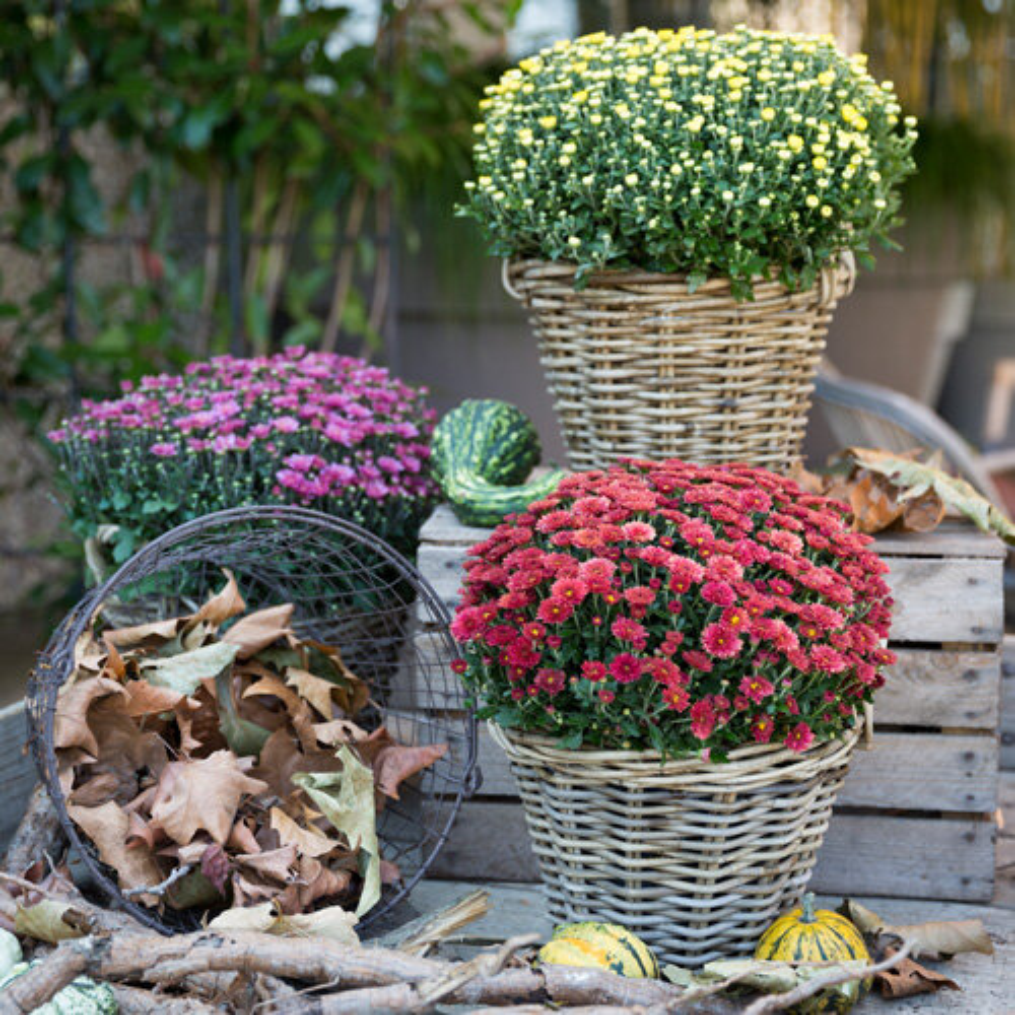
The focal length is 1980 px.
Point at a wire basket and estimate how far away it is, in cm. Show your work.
Position in the image: (323, 612)
Endpoints: (92, 591), (474, 721)
Size in the image = √((474 − 92)² + (721 − 591)²) = 404 px
Physical size ≈ 34.4 cm
Depth = focal length × physical size / size in the image = 1980 × 34.4 / 404 = 168.6 cm
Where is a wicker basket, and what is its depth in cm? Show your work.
Position in the image: (674, 839)
Endpoints: (528, 827), (817, 843)
Size in the image = √((817 − 528)² + (843 − 827)²) = 289 px
Physical size ≈ 21.0 cm
Depth = focal length × physical size / size in the image = 1980 × 21.0 / 289 = 143.9 cm
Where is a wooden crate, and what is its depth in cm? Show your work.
Position in the image: (886, 782)
Endpoints: (480, 758), (995, 721)
Size in the image = √((995 − 480)² + (758 − 721)²) = 516 px
Physical size ≈ 43.0 cm
Depth = focal length × physical size / size in the image = 1980 × 43.0 / 516 = 165.0 cm
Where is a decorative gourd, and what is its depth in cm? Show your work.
Position in the image: (488, 461)
Endpoints: (465, 400), (508, 514)
Size in the image = √((508 − 465)² + (514 − 400)²) = 122 px
Physical size ≈ 10.6 cm
Depth = focal length × physical size / size in the image = 1980 × 10.6 / 122 = 172.0 cm
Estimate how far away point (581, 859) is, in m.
1.446
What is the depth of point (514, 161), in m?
1.640
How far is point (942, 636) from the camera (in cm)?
163.3
